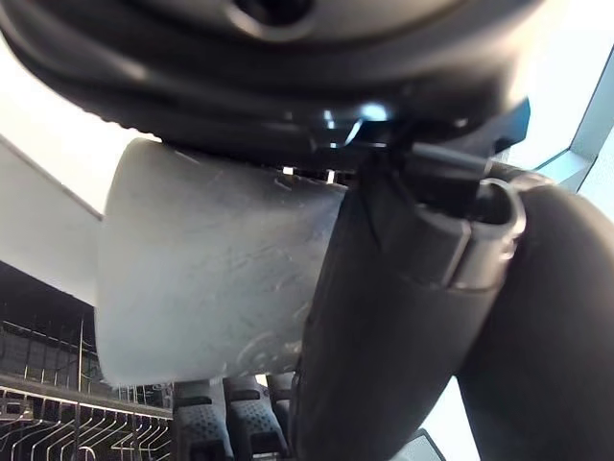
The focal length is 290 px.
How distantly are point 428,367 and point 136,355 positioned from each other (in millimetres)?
73

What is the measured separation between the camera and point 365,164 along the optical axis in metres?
0.061

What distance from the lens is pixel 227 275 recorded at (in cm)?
7.8

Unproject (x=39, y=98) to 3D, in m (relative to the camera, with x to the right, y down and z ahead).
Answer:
(-0.140, -0.071, 0.145)

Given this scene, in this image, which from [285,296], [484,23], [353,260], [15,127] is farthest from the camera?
[15,127]

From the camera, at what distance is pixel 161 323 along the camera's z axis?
0.077m

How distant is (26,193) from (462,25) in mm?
148

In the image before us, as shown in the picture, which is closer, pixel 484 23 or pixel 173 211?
pixel 484 23

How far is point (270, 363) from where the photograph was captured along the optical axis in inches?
3.38

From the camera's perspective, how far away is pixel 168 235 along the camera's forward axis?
0.073 m

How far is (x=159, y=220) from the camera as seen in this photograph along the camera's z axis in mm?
72

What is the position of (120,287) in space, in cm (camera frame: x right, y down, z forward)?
(-5.0, 1.2, 7.3)

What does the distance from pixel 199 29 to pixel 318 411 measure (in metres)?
0.082

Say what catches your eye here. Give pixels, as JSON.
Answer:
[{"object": "grey cup", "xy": [206, 279]}]

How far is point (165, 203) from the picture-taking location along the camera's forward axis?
0.237 ft

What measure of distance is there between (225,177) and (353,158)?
0.110 feet

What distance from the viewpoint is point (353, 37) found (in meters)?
0.043
